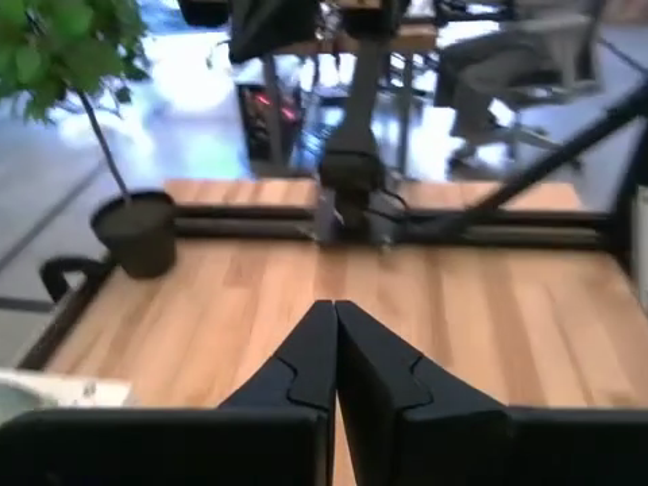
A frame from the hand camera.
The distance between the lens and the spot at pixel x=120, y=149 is 3.134 m.
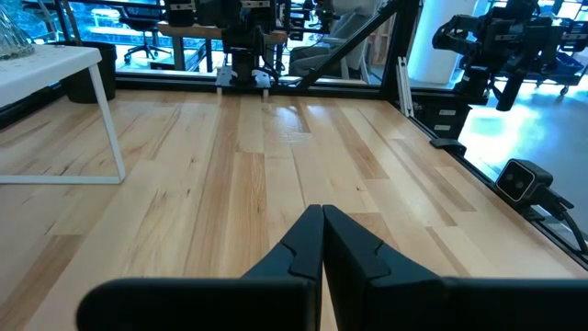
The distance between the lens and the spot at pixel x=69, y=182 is 0.375 m.
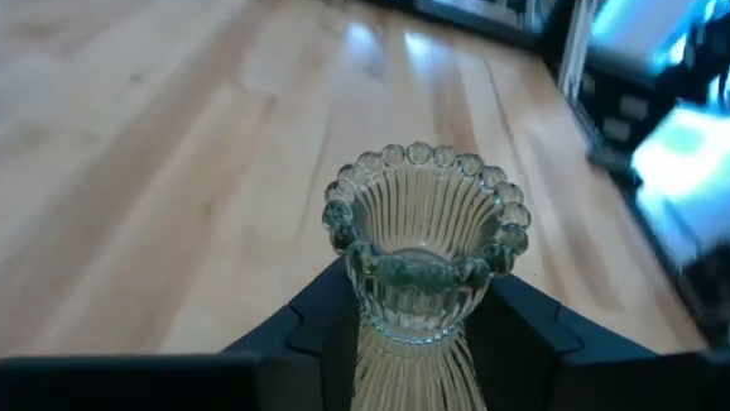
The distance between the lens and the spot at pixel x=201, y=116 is 0.317 m.
